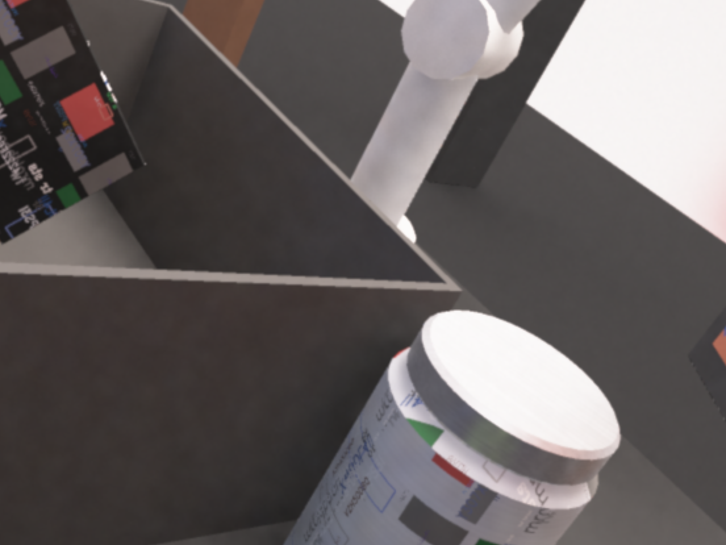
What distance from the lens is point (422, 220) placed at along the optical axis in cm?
287.0

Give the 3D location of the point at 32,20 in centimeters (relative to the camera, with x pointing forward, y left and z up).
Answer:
(26.3, 9.8, 7.5)

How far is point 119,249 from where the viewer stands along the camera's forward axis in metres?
0.485

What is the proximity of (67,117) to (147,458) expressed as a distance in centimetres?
11.5

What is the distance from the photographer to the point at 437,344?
29.1cm

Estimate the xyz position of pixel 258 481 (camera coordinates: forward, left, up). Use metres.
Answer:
(0.340, 0.039, -0.079)

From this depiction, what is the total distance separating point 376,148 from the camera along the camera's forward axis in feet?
1.900

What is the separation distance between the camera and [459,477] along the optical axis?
27.4 cm

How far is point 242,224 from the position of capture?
431 mm

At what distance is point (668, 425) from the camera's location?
7.863 ft

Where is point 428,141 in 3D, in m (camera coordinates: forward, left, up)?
(0.570, -0.040, 0.081)

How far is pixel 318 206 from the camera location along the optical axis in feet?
1.284

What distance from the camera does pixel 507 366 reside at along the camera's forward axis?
0.300 m

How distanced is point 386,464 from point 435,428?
0.022 m
